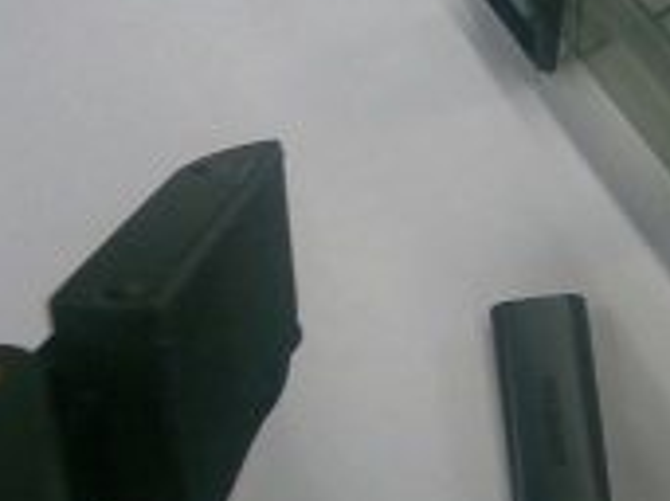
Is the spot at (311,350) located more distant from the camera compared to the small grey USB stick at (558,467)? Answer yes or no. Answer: Yes
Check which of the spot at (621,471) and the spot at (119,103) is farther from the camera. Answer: spot at (119,103)
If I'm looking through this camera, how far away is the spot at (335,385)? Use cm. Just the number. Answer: 16.9
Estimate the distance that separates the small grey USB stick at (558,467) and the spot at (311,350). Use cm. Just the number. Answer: 5.5
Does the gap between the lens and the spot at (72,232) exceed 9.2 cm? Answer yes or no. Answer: Yes
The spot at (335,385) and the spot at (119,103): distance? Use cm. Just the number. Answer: 8.8
